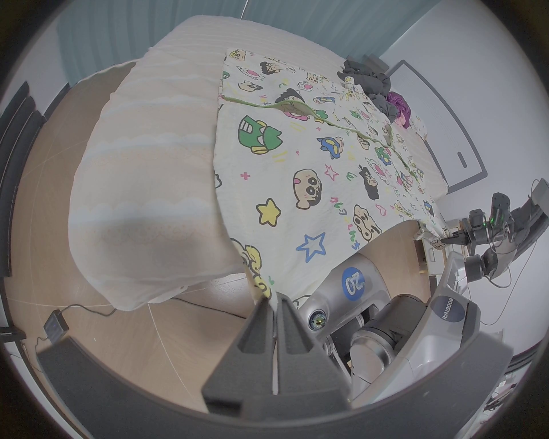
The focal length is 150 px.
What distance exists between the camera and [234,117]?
6.09 inches

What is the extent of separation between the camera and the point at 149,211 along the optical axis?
10.0 cm

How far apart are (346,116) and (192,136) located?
0.32 m

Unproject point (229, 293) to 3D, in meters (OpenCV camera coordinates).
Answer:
(-0.158, 0.261, 0.485)

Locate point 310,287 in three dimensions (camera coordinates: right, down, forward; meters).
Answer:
(0.032, 0.058, 0.119)

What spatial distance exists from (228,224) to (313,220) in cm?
8.5

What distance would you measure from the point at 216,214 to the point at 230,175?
42 millimetres

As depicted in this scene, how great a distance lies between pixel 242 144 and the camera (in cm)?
15.5

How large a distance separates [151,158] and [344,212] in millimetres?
218

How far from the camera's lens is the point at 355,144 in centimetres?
23.5

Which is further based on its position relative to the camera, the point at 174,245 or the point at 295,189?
the point at 295,189

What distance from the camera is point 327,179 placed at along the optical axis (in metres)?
0.18

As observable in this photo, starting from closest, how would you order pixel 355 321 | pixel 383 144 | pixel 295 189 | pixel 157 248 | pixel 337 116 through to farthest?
pixel 157 248 < pixel 295 189 < pixel 337 116 < pixel 383 144 < pixel 355 321

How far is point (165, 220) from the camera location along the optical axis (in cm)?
10.4

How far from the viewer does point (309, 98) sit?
23.4 cm

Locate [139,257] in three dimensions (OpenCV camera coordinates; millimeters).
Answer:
(-116, 33, 99)

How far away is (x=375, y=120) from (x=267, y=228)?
51.3cm

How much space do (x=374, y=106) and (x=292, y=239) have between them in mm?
613

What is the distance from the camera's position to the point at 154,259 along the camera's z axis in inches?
4.14

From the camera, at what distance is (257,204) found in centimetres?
13.6

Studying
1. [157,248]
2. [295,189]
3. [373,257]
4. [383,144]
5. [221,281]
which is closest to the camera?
[157,248]

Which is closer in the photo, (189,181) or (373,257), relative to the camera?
(189,181)

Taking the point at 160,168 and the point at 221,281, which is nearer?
the point at 160,168
